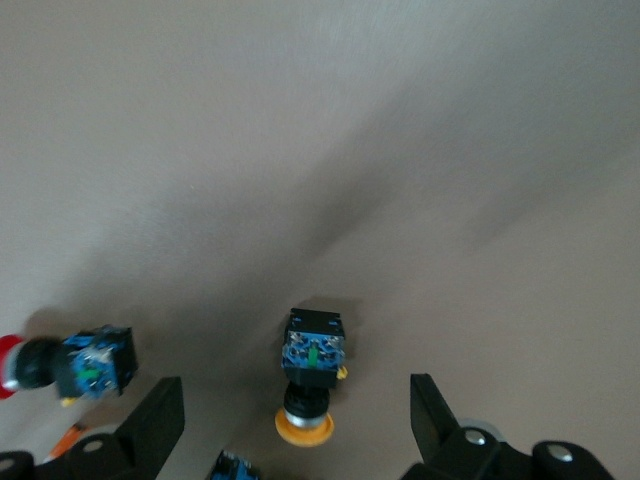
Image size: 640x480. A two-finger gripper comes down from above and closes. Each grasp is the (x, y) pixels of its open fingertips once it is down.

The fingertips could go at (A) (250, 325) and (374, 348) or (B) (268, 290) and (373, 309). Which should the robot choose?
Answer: A

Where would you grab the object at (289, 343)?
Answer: [[268, 334], [358, 344]]

